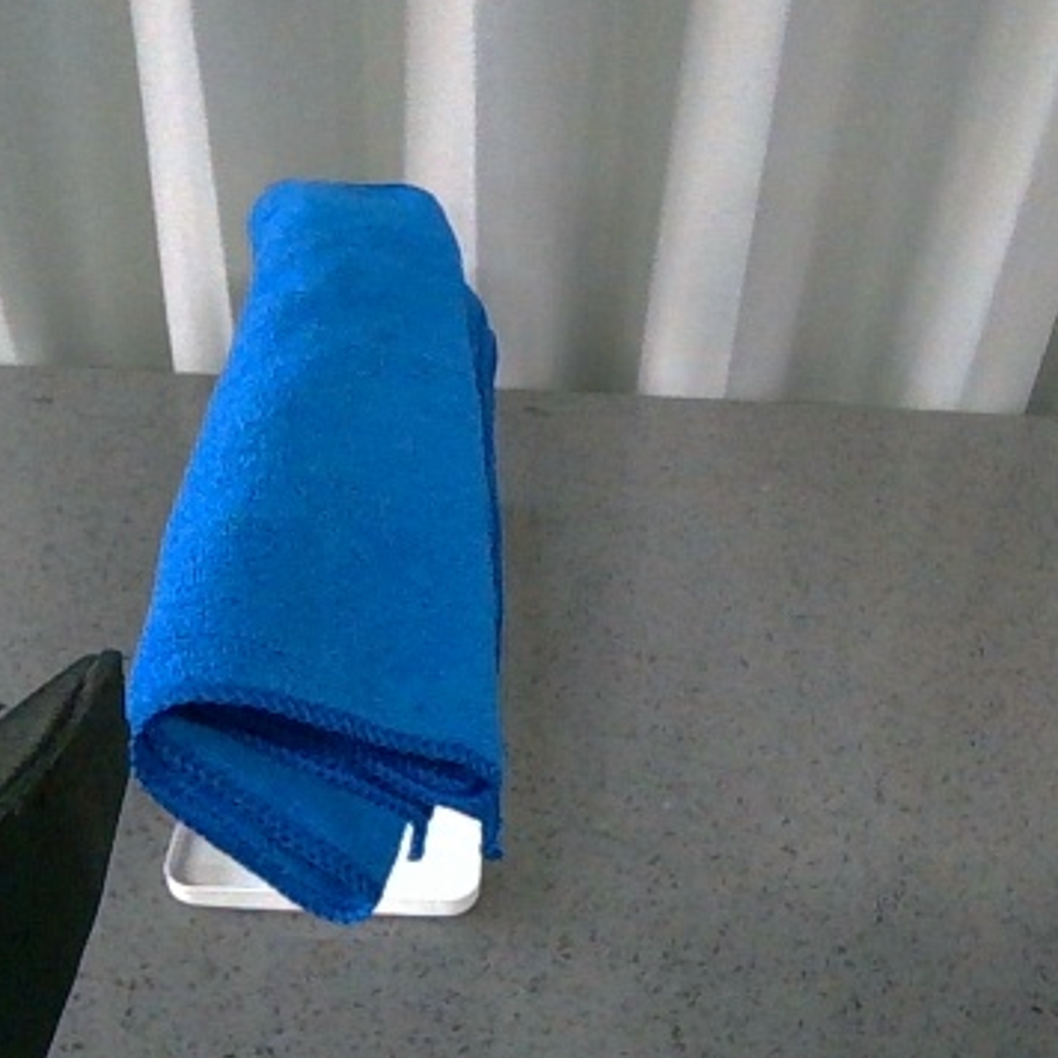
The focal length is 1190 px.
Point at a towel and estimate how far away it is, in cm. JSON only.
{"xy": [331, 530], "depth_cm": 32.4}
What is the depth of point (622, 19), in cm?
62.2
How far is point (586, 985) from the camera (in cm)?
37.7
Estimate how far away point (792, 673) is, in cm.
50.7
